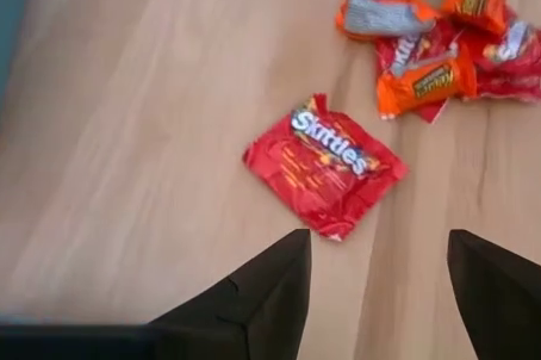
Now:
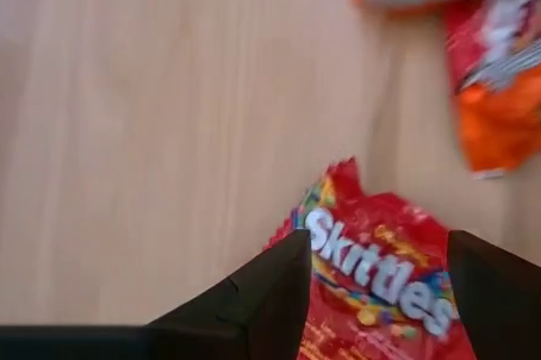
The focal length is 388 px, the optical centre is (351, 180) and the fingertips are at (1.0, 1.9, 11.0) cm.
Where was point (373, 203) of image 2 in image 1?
[333, 114]
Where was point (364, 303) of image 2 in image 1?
[324, 153]
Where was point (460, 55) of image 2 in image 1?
[383, 60]
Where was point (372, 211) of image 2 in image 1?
[333, 116]
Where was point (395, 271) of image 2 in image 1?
[341, 143]
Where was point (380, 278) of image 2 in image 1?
[334, 144]
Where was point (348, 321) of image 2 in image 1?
[314, 160]
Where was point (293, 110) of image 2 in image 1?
[298, 65]
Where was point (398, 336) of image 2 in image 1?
[338, 171]
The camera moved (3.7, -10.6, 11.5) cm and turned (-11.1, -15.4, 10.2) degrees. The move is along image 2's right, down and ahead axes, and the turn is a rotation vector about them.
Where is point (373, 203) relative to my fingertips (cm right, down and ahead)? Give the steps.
Match in image 1: (333, 114)
Lens distortion: small
Without the rotation = (333, 114) rotated by (11.1, 15.4, -10.2) degrees = (421, 26)
Parallax in y = 26 - 203 = -177 px
Pixels from centre = 26 - 180 = -154 px
Depth = (focal length * move down - pixels from centre * move ahead) / parallax = (388 * (-10.6) - (-154) * 11.5) / (-177) = (-4112.8 - (-1771)) / (-177) = -2341.8 / (-177) = 13.2 cm
Right of the camera = (x - centre x) * depth / focal length = (373 - 351) * 13.2 / 388 = 0.7 cm
Down from the camera = (y - centre y) * depth / focal length = (203 - 180) * 13.2 / 388 = 0.8 cm
Offset = (right, down, depth) - fingertips = (0.7, 0.8, 13.2) - (1.0, 1.9, 11.0) = (-0.3, -1.1, 2.2) cm
Between the fingers? no
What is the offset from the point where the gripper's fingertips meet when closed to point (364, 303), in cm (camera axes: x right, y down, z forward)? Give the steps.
Match in image 1: (324, 153)
Lens distortion: small
Without the rotation = (324, 153) rotated by (11.1, 15.4, -10.2) degrees = (418, 70)
Parallax in y = 70 - 303 = -233 px
Pixels from centre = 70 - 180 = -110 px
Depth = (focal length * move down - pixels from centre * move ahead) / parallax = (388 * (-10.6) - (-110) * 11.5) / (-233) = (-4112.8 - (-1265)) / (-233) = -2847.8 / (-233) = 12.2 cm
Right of the camera = (x - centre x) * depth / focal length = (364 - 351) * 12.2 / 388 = 0.4 cm
Down from the camera = (y - centre y) * depth / focal length = (303 - 180) * 12.2 / 388 = 3.9 cm
Offset = (right, down, depth) - fingertips = (0.4, 3.9, 12.2) - (1.0, 1.9, 11.0) = (-0.6, 2.0, 1.2) cm
Between the fingers? no
